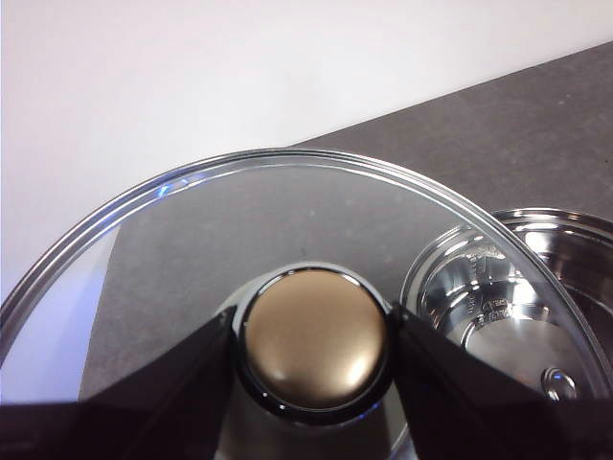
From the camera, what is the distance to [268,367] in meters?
0.102

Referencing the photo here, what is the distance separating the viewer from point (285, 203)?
0.746 meters

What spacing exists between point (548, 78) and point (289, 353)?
2.942 ft

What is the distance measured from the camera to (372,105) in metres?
0.823

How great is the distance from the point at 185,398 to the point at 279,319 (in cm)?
3.1

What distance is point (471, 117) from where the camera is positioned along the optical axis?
797 millimetres

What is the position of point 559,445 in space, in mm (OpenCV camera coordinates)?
(30, 26, 52)

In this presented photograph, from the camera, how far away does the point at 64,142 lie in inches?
29.82

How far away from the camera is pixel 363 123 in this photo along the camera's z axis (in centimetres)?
87.3

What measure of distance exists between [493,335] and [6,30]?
0.745 m

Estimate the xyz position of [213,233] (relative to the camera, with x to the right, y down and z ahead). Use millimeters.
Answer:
(-175, 4, 758)

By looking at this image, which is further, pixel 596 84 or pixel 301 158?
pixel 596 84

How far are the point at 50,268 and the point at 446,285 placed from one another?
0.324 metres

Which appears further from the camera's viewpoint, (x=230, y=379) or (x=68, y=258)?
(x=68, y=258)

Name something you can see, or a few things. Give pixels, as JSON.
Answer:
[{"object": "glass lid", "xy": [192, 219]}]

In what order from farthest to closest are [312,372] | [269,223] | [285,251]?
[269,223]
[285,251]
[312,372]

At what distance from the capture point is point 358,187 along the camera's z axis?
0.714 m

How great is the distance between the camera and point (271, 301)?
0.363 feet
